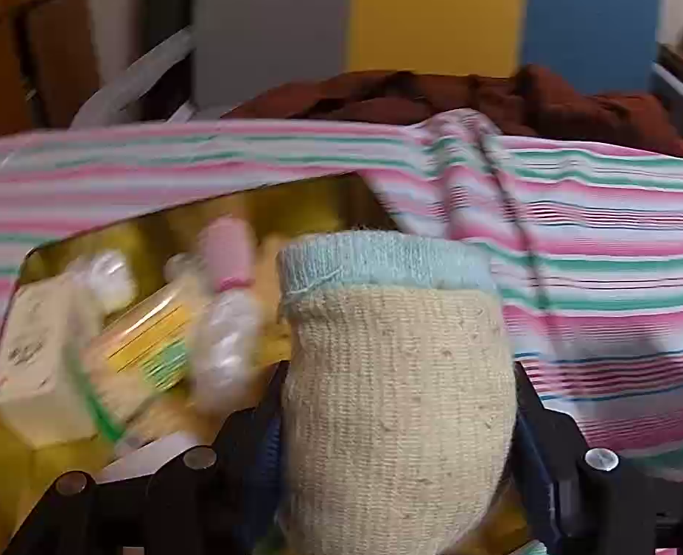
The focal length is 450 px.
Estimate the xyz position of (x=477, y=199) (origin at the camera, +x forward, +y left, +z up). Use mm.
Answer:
(390, -122, 70)

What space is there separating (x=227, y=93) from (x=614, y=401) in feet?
3.395

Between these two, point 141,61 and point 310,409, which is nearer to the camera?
point 310,409

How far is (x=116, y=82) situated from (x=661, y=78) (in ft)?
3.986

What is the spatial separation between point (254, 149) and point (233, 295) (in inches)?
10.39

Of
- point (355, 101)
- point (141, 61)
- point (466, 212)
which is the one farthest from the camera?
point (141, 61)

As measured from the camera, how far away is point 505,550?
190 millimetres

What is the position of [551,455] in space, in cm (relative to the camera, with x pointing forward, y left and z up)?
(7.7, -4.0, -3.6)

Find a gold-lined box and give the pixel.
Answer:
[4,472]

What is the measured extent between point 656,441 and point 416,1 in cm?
93.8

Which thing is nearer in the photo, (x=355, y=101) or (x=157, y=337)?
(x=157, y=337)

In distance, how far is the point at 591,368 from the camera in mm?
267

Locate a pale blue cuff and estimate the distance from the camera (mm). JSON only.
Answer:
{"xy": [388, 262], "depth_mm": 104}

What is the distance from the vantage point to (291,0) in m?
0.875

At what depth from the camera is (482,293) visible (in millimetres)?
104

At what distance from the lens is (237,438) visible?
3.47 inches

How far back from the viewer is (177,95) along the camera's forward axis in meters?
1.085

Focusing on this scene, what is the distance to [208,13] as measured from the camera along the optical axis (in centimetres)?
90.9

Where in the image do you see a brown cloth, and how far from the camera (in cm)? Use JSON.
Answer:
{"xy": [482, 96], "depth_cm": 79.9}

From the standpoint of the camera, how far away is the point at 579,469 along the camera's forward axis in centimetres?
7.2
